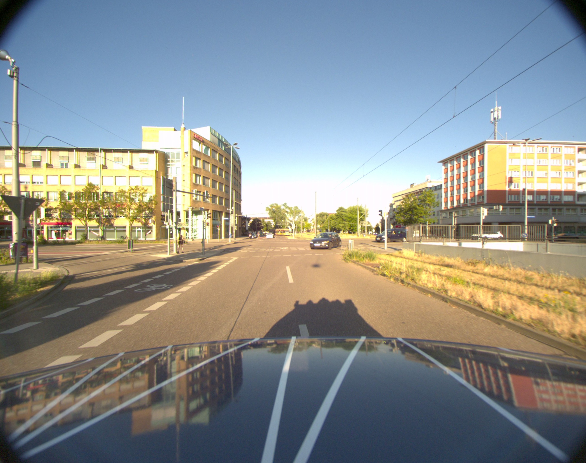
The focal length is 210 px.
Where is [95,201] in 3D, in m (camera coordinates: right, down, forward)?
(-38.69, -6.26, 40.12)

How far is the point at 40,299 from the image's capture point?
5619 mm

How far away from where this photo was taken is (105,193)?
44702 mm

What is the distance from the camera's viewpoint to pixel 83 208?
38.9 meters

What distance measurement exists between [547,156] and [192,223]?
8206cm

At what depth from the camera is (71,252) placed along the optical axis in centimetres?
2029

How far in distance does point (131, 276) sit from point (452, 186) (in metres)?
72.0

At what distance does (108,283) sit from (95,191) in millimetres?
46926

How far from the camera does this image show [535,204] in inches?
1886

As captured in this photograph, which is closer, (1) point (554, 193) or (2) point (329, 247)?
(2) point (329, 247)

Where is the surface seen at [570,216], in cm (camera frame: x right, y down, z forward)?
(6521, -409, 4849)

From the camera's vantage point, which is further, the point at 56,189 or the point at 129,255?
the point at 56,189

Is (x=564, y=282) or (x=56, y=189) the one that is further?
(x=56, y=189)

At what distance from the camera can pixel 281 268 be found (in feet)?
31.2

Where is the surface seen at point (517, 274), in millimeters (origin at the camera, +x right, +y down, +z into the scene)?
(7601, 1393, 7005)

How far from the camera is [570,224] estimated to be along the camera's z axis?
4895 cm

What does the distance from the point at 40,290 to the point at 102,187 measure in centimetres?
5176

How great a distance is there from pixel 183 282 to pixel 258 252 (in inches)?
377

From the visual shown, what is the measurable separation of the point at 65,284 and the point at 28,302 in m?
2.92

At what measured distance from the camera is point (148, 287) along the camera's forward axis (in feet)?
22.3

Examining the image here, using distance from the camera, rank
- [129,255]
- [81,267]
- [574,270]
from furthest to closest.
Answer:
[129,255] → [81,267] → [574,270]

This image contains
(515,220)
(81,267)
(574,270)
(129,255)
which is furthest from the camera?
(515,220)

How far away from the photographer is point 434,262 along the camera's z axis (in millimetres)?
9812
